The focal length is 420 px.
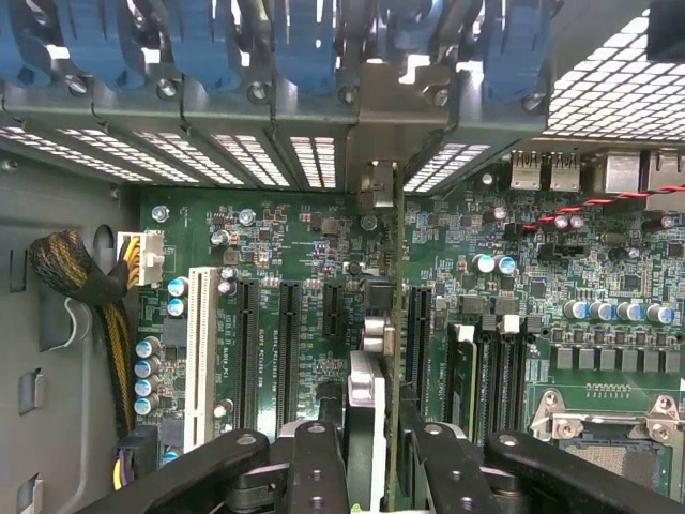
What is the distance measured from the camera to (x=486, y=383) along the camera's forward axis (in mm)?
202

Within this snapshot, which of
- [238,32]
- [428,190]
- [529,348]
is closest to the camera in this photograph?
[238,32]

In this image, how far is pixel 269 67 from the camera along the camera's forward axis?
91 millimetres

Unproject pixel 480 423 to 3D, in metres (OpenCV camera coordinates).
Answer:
(0.067, 0.078, 0.202)

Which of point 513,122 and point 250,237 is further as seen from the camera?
point 250,237

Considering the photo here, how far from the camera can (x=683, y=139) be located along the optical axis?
164mm

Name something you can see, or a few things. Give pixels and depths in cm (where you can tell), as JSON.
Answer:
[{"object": "gpu", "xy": [397, 353]}, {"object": "green motherboard", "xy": [322, 245], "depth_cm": 20.2}, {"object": "open processor socket", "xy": [609, 428], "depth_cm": 20.2}]

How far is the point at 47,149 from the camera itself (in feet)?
0.424

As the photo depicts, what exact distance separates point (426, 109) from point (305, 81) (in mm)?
27

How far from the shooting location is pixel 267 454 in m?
0.097

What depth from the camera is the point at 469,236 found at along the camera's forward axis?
0.203 meters

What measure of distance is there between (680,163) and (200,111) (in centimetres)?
19.0

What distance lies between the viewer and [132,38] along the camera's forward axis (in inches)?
3.33

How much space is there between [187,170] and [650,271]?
0.217 m

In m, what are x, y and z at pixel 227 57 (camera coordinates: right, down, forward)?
(-0.022, -0.040, 0.082)

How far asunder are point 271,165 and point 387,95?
2.48 inches

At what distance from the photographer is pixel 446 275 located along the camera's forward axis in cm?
20.3

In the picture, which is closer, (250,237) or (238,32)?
(238,32)
